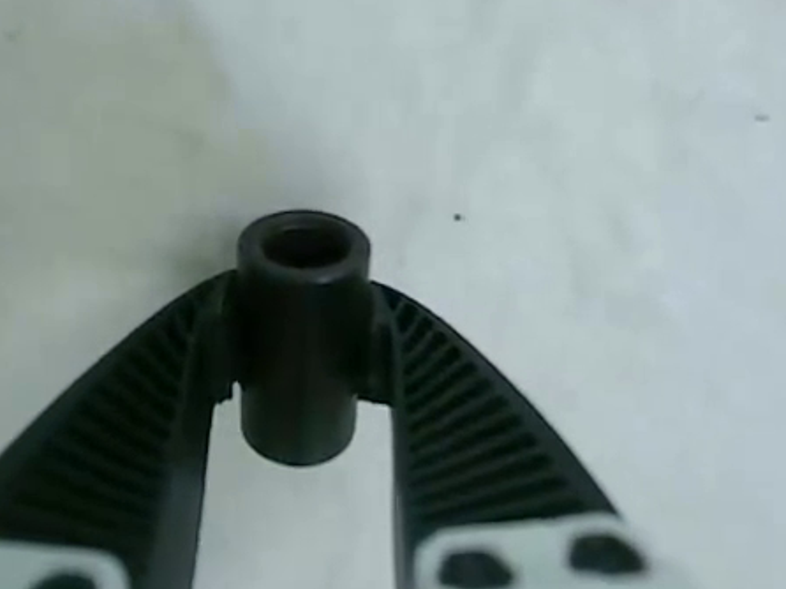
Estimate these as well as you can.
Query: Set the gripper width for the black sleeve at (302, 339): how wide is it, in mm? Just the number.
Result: 21
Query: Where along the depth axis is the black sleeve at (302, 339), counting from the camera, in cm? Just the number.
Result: 11.9
